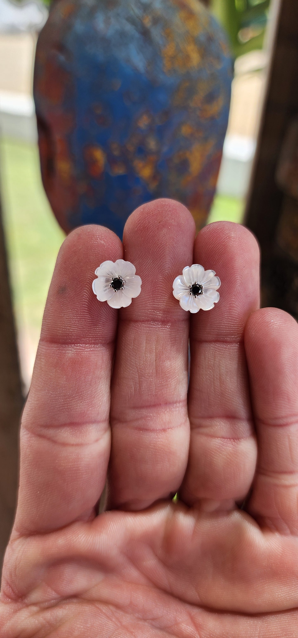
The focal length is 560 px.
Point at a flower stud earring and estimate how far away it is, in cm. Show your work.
Position in the image: (196, 288)
Edge pixels: (182, 270), (212, 307)
Apparent size = √((212 − 182)² + (307 − 270)²) = 48 px
Actual size ≈ 1.2 cm
Distance from the camera = focal length × actual size / apparent size = 560 × 1.2 / 48 = 14.0 cm
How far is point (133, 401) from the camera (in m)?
0.150
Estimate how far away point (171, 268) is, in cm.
14.8
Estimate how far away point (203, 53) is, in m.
0.167
